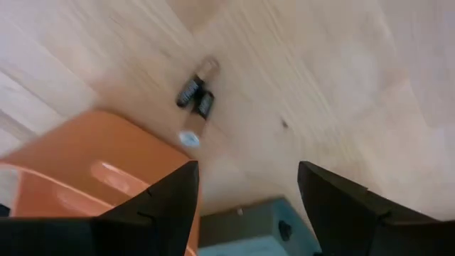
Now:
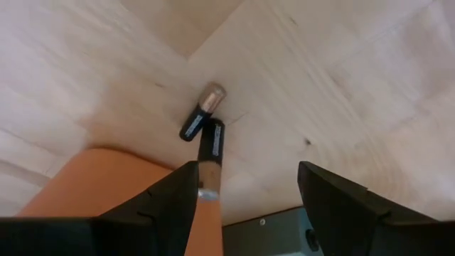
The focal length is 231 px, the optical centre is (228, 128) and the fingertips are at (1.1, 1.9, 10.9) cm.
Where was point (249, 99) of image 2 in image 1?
[238, 75]
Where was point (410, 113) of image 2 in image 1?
[368, 103]
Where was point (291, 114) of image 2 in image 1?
[271, 93]
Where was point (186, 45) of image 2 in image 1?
[193, 20]
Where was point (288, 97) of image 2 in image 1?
[270, 77]
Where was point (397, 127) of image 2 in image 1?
[358, 115]
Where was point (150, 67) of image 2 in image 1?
[162, 37]
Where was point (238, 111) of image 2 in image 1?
[227, 85]
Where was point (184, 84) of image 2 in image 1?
[186, 55]
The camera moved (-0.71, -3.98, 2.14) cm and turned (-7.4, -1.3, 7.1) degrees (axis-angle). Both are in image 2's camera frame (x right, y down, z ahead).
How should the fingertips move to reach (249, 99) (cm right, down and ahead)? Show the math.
In image 1: (238, 75)
Lens distortion: small
Without the rotation = (238, 75) rotated by (7.4, 1.3, -7.1) degrees = (235, 41)
Disparity in y = 41 - 99 = -58 px
Pixels from centre = 41 - 128 = -87 px
Depth = (focal length × move down - pixels from centre × move ahead) / disparity = (231 × (-3.98) - (-87) × 2.14) / (-58) = (-919.38 - (-186.18)) / (-58) = -733.2 / (-58) = 12.6 cm
Right of the camera = (x - centre x) × depth / focal length = (249 - 228) × 12.6 / 231 = 1.1 cm
Down from the camera = (y - centre y) × depth / focal length = (99 - 128) × 12.6 / 231 = -1.6 cm
From the fingertips = (right, down, depth) - fingertips = (1.1, -1.6, 12.6) - (1.1, 1.9, 10.9) = (0.0, -3.5, 1.7) cm
Is that point where the fingertips would close? no
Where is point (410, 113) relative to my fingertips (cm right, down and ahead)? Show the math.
In image 1: (368, 103)
Lens distortion: small
Without the rotation = (368, 103) rotated by (7.4, 1.3, -7.1) degrees = (373, 53)
Disparity in y = 53 - 113 = -60 px
Pixels from centre = 53 - 128 = -75 px
Depth = (focal length × move down - pixels from centre × move ahead) / disparity = (231 × (-3.98) - (-75) × 2.14) / (-60) = (-919.38 - (-160.5)) / (-60) = -758.88 / (-60) = 12.6 cm
Right of the camera = (x - centre x) × depth / focal length = (410 - 228) × 12.6 / 231 = 9.9 cm
Down from the camera = (y - centre y) × depth / focal length = (113 - 128) × 12.6 / 231 = -0.8 cm
From the fingertips = (right, down, depth) - fingertips = (9.9, -0.8, 12.6) - (1.1, 1.9, 10.9) = (8.8, -2.7, 1.7) cm
Is that point where the fingertips would close? no
